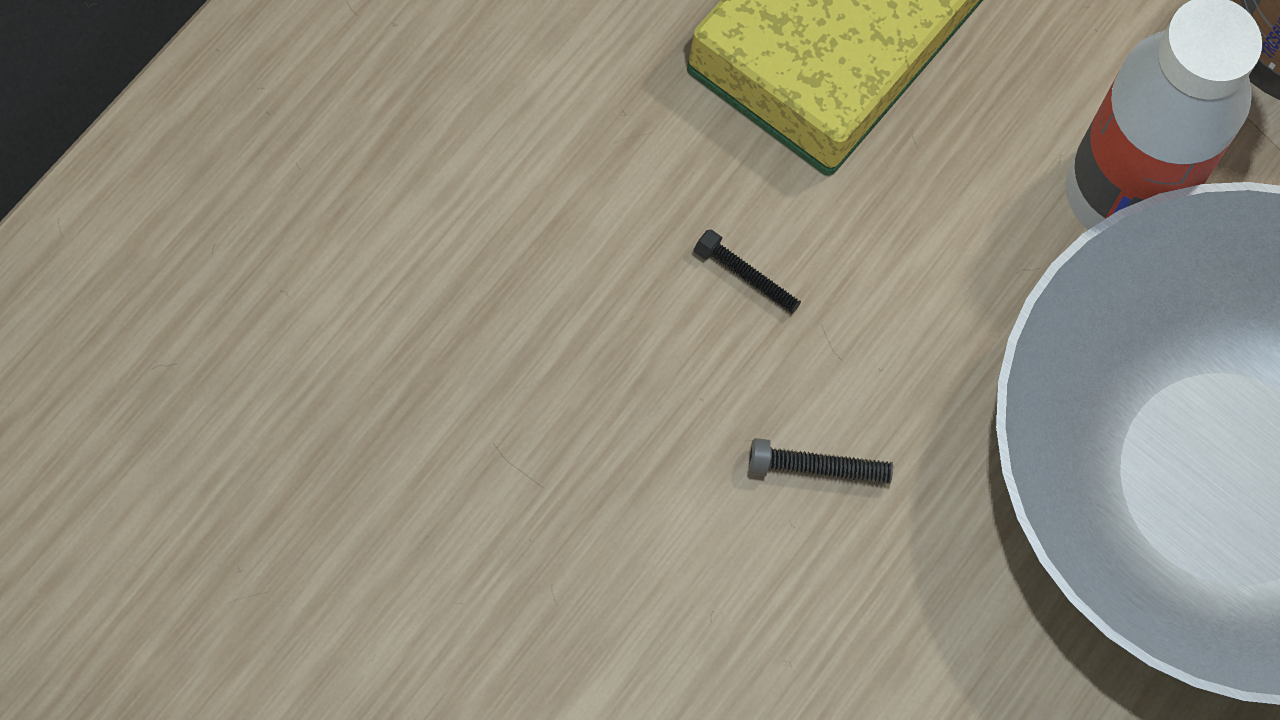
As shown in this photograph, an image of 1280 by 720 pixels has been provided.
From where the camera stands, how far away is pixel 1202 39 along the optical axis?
33.39 inches

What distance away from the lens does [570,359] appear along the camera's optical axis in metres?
0.92

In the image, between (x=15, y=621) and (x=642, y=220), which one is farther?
(x=642, y=220)

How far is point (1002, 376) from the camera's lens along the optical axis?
0.87 meters

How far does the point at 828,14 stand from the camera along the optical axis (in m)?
0.94

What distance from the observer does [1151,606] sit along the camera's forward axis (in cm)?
89.0

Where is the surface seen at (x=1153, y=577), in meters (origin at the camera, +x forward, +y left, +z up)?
(0.901, -0.173, -0.073)

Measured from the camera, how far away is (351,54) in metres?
0.95

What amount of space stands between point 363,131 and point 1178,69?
0.28 m

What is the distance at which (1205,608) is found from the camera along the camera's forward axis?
2.946 feet

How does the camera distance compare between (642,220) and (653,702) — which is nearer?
(653,702)

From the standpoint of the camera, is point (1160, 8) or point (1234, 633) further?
point (1160, 8)

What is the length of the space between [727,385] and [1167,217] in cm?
16.0

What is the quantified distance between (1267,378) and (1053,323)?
8.7 cm

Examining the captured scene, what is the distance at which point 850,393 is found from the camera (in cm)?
92.1

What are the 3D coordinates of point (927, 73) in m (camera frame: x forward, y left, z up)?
(0.967, -0.104, 0.103)

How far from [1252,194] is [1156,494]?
0.350 feet
